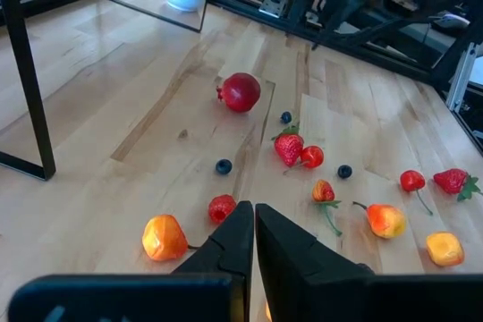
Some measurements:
Operator: which object is closer to the fingertips, the strawberry located at (456, 182) or the pomegranate located at (240, 89)? just the name please.
Robot: the pomegranate
Operator: Which horizontal direction in the frame leads the dark berry located at (224, 164) to the strawberry located at (456, 182)?
Robot: right
Operator: do the fingertips overshoot the dark berry located at (224, 164) when the gripper goes 9cm forward? (yes/no)
Robot: no
Operator: can you tell me if the pomegranate located at (240, 89) is down or up from the dark berry located at (224, 164) in the picture?
Robot: up
